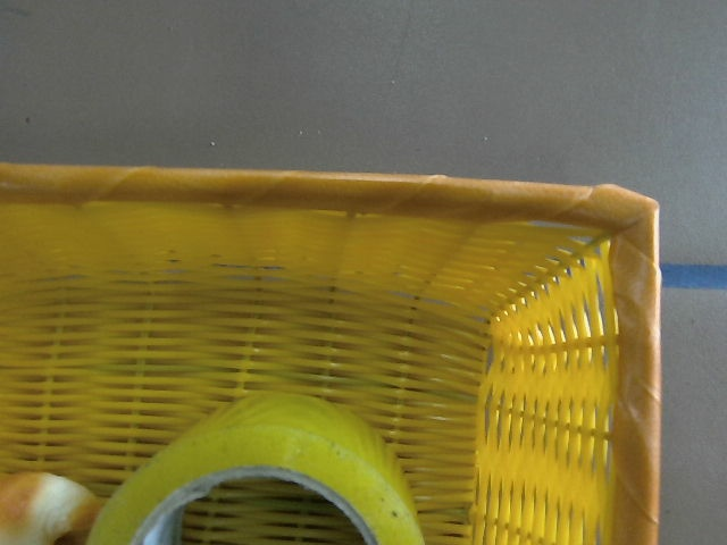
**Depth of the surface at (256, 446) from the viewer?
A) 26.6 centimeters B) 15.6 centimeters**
B

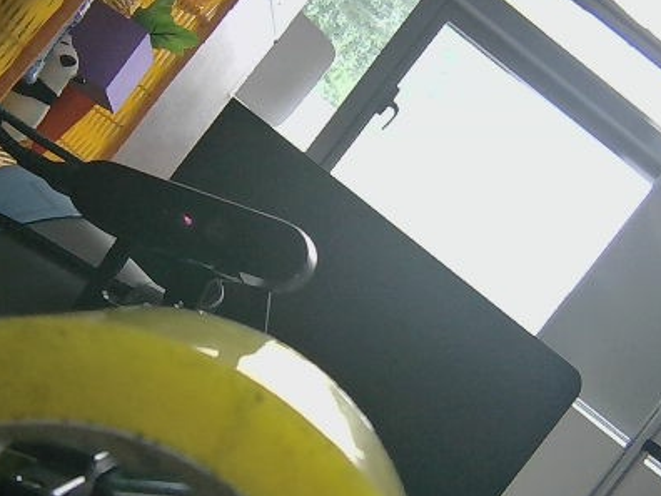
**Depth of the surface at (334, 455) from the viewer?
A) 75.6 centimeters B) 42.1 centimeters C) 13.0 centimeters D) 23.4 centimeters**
C

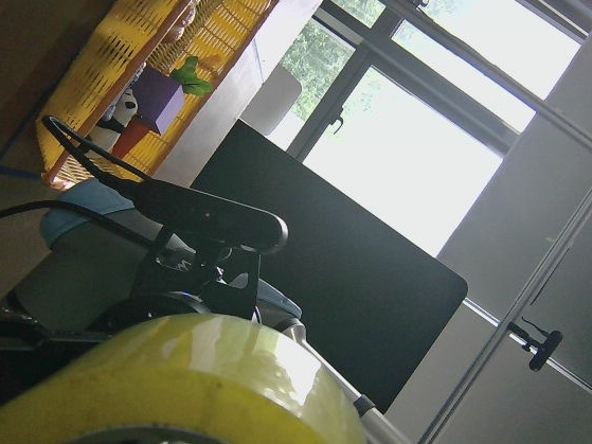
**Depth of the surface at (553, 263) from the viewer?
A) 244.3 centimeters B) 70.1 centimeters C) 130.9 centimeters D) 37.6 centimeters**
C

